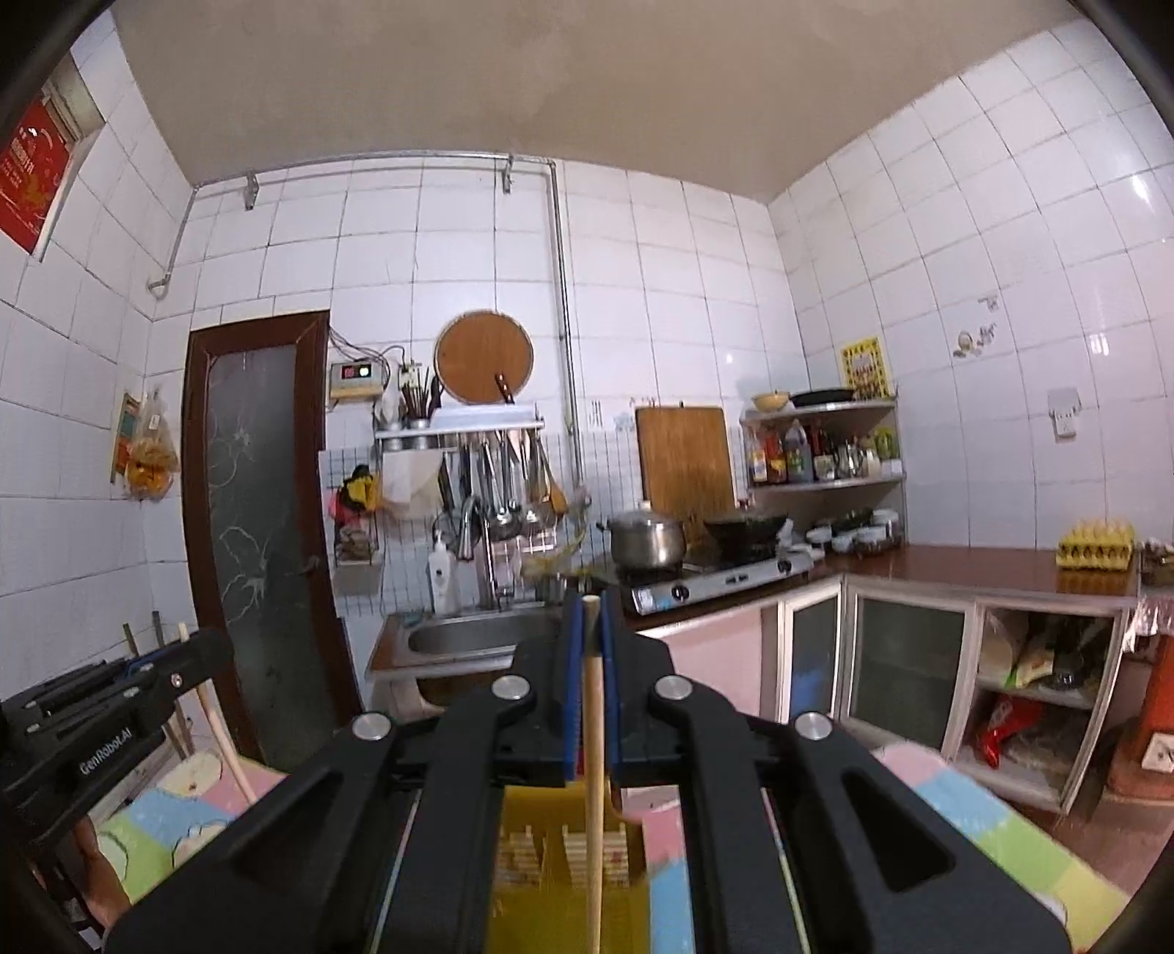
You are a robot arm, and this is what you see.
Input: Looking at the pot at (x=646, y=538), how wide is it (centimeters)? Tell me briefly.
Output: The real width of the pot at (x=646, y=538) is roughly 24 centimetres.
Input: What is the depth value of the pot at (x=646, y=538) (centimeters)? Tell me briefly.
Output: Seen from the camera, the pot at (x=646, y=538) lies at a depth of 137 centimetres.
